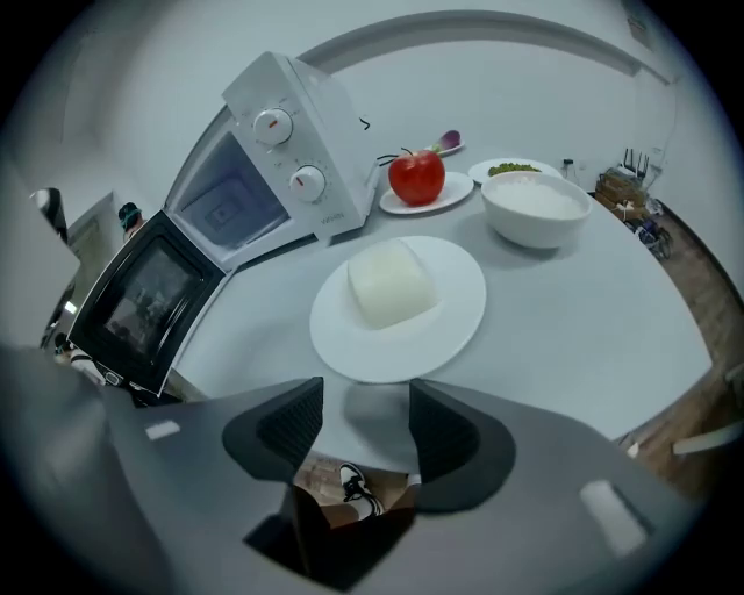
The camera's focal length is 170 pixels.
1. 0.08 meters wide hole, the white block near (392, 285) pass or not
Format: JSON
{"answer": true}
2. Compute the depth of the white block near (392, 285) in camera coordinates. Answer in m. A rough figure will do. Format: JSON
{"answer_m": 0.12}
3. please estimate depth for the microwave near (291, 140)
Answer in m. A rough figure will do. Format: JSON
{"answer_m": 0.15}
